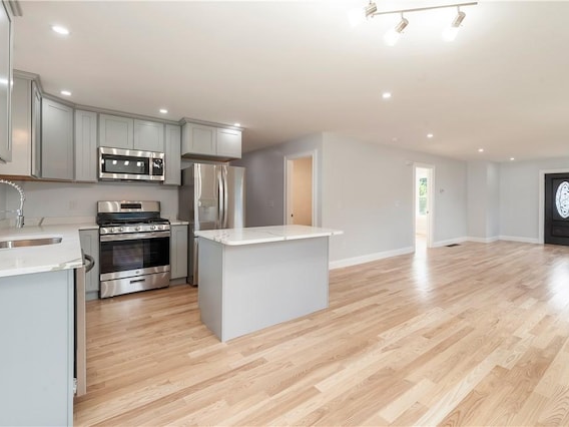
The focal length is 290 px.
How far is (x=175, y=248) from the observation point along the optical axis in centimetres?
402

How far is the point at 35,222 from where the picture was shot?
3.58 meters

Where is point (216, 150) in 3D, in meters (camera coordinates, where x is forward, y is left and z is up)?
(4.39, 1.04, 0.96)

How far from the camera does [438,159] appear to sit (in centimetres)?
737

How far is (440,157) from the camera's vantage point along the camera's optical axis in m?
7.45

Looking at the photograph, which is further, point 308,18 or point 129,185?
point 129,185

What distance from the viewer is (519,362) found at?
2.20 meters

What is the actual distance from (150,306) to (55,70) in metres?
2.53

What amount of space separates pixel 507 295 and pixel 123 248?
493 cm

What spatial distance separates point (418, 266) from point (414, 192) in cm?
196

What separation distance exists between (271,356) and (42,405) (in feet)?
4.58

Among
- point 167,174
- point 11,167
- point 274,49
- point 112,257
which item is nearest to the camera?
point 274,49

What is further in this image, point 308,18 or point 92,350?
point 92,350

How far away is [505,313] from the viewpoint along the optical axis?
3.12 m

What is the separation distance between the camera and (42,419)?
1354 millimetres

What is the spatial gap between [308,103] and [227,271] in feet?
7.33

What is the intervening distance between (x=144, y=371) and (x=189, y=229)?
229cm

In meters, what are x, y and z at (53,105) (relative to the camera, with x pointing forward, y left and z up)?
(3.23, 2.62, 1.22)

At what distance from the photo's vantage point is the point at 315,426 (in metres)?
1.56

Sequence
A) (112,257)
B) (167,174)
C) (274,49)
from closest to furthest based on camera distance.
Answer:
(274,49) < (112,257) < (167,174)

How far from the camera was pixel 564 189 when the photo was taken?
7.66 meters

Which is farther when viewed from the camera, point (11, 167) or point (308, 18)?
point (11, 167)

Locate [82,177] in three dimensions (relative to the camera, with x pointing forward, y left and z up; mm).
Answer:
(3602, 2553, 450)
